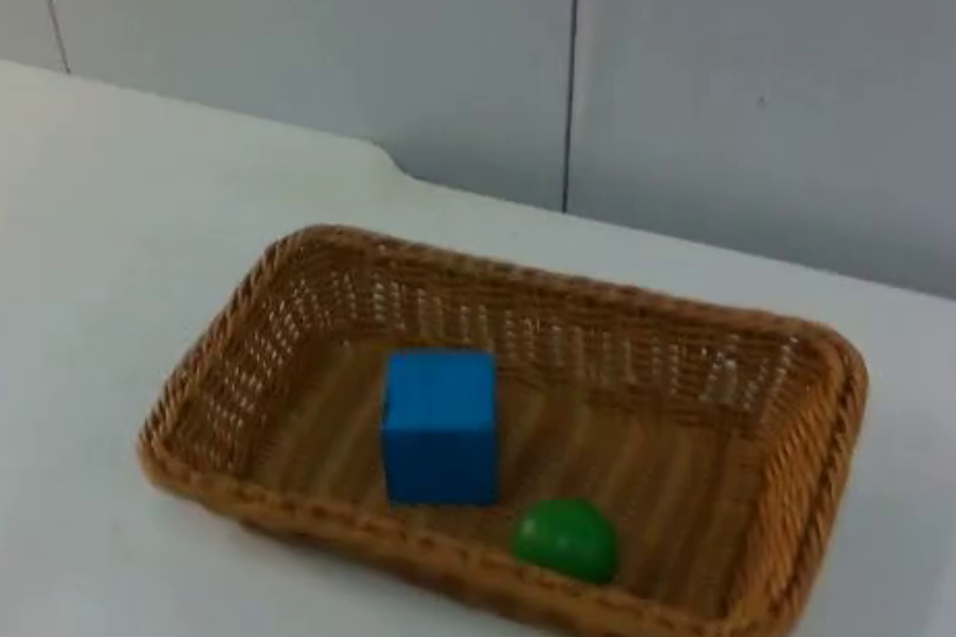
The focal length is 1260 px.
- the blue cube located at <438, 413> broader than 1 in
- Yes
